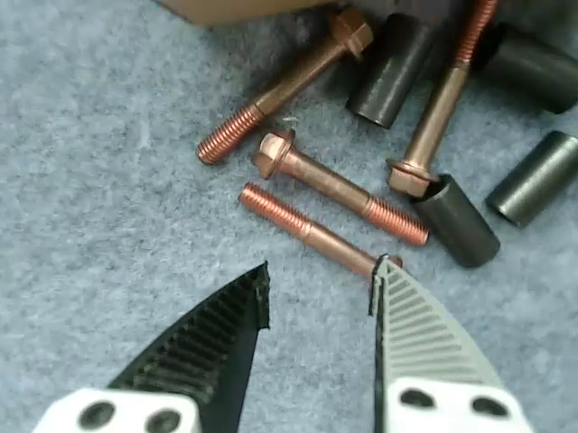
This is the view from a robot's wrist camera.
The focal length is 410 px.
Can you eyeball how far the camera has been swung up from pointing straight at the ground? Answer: 17°
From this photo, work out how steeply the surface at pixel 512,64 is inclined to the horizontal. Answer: 15°
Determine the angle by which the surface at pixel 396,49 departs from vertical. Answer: 75°
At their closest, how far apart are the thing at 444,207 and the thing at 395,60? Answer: 28 mm
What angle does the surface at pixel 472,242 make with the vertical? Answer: 90°
